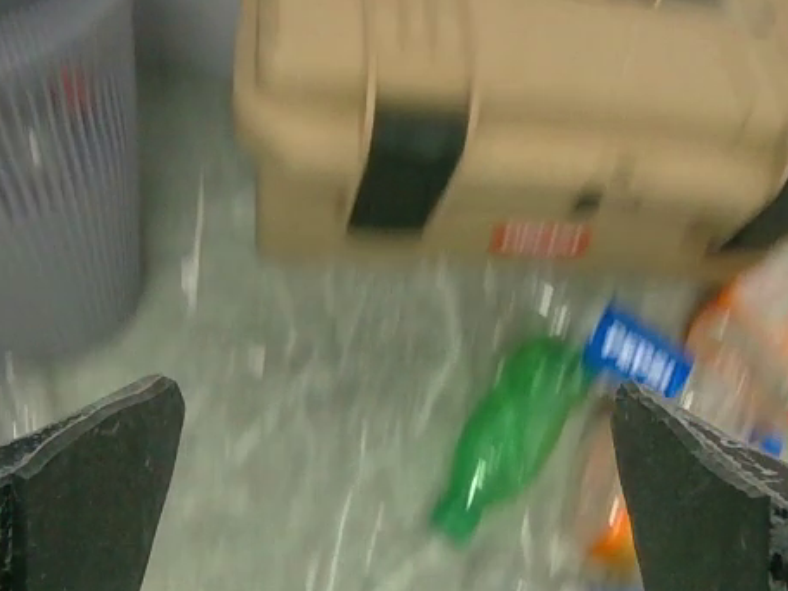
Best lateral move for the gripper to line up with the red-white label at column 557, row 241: right.
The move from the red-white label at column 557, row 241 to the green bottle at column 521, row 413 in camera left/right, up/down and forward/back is 1 inch to the left, 5 inches down and 2 inches back.
